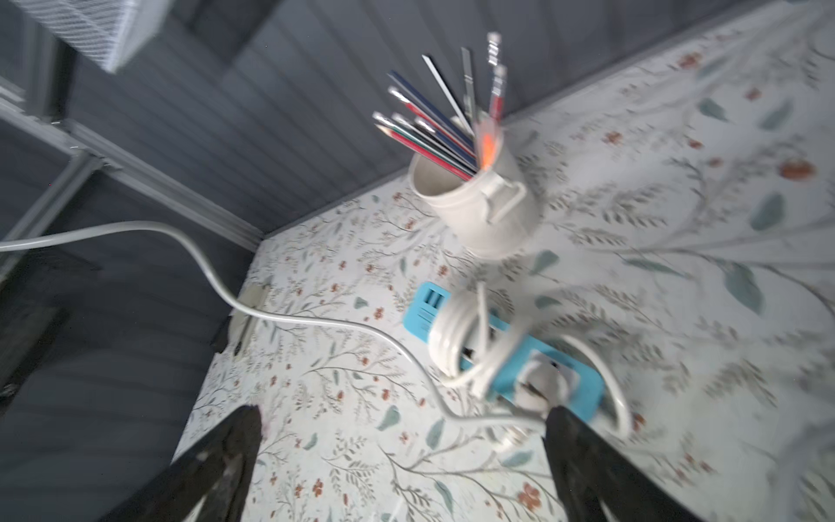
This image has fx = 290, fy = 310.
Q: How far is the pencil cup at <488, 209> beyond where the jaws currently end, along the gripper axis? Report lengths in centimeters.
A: 18.2 centimeters.
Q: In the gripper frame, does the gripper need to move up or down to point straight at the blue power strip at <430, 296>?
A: Down.
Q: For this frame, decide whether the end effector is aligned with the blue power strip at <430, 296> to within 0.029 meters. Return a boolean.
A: False
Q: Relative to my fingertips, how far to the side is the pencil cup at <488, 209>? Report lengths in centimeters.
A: Right 7.1 centimeters.
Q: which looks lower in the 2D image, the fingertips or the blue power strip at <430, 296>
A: The fingertips.
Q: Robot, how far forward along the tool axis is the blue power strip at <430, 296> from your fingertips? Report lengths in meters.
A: 0.169 meters.
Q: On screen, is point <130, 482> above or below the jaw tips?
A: Below.
